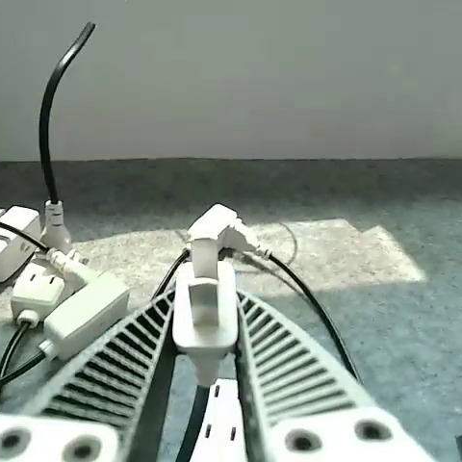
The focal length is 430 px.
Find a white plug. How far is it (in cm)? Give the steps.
Position in the image: (98, 305)
Endpoints: (43, 350), (124, 283)
Span in the image = √((124 − 43)² + (350 − 283)²) = 105 px
Actual span ≈ 5.5 cm
Depth = focal length × actual span / span in the image = 430 × 5.5 / 105 = 22.5 cm
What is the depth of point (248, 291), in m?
0.312
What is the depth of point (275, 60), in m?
0.424
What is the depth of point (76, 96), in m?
0.390
